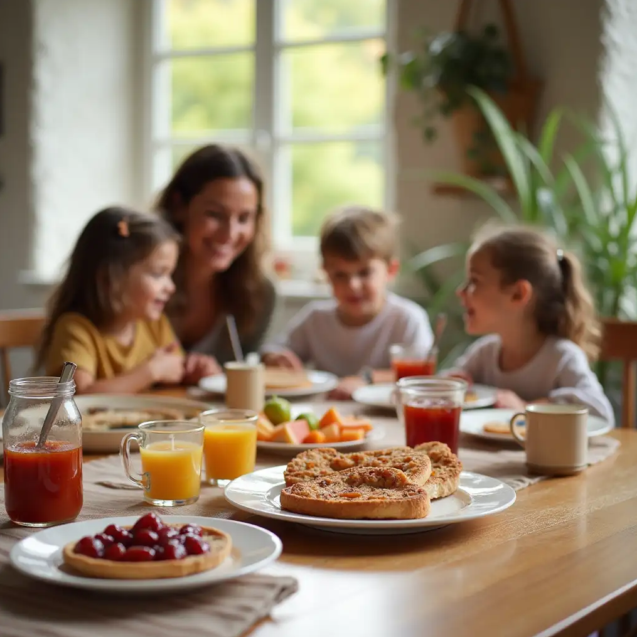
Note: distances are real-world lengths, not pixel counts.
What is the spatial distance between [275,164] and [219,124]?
47 cm

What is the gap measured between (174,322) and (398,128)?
64.1 inches

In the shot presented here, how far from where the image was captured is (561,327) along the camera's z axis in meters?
2.27

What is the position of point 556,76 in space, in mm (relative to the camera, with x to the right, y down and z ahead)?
(974, -990, 3645)

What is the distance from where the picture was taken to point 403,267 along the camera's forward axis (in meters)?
3.86

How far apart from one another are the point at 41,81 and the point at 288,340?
8.56ft

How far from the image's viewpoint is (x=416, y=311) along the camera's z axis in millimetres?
2969

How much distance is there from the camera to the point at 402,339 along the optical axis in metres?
2.89

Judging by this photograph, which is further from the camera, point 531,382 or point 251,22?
point 251,22

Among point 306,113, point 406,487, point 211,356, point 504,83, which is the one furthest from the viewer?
point 306,113

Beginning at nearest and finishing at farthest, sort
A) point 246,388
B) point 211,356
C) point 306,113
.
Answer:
point 246,388 → point 211,356 → point 306,113

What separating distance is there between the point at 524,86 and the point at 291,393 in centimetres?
211

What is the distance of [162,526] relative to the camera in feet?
3.01

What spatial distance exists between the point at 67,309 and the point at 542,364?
1.27 m

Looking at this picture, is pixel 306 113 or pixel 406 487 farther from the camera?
pixel 306 113

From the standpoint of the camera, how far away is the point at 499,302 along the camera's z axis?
2.31 m

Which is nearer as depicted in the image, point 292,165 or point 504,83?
point 504,83

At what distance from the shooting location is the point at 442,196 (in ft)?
13.0

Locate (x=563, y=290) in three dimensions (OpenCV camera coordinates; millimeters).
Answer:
(636, -73, 2312)

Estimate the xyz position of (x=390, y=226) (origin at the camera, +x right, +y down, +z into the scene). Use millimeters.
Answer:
(236, -304, 2930)

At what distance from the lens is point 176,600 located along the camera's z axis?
2.86 feet

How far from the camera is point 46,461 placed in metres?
1.12

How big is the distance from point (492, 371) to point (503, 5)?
1.97 meters
